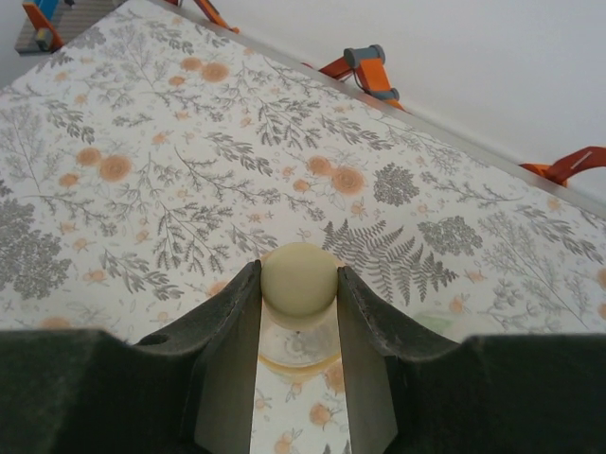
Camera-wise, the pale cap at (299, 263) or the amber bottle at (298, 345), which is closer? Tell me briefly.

I'd say the pale cap.

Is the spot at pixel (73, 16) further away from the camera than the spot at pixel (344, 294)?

yes

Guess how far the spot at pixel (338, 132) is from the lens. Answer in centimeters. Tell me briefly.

I'd say 50.2cm.

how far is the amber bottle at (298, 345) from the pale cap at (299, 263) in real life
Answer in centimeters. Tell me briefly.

About 4.7cm apart.

